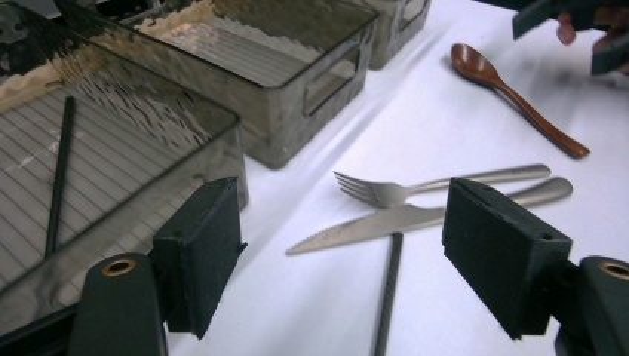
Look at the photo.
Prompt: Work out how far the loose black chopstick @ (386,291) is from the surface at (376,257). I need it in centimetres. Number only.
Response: 2.4

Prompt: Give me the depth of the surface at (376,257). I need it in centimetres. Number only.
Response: 21.4

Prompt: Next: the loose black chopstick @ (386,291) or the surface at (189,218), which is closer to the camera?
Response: surface at (189,218)

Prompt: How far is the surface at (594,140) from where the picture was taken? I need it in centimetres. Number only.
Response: 30.3

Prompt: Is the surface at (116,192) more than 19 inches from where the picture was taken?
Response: No

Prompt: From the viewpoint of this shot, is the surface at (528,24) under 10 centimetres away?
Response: No

